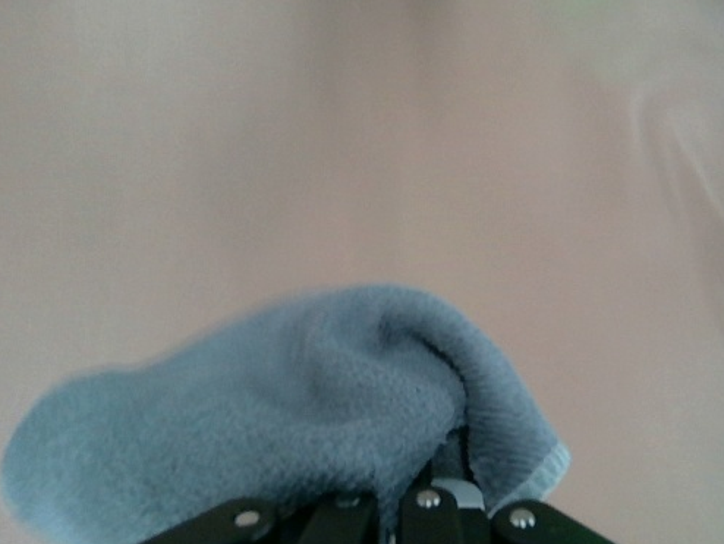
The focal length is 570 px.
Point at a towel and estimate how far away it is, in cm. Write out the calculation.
Pixel: (271, 418)
Endpoints: (0, 481), (518, 378)
Size in pixels = √((518 − 0)² + (481 − 378)²) = 528 px
Actual size ≈ 12.4 cm
Depth = focal length × actual size ÷ size in pixels = 570 × 12.4 ÷ 528 = 13.4 cm
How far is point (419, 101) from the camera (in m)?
0.558
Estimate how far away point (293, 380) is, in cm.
13.5
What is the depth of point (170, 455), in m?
0.127
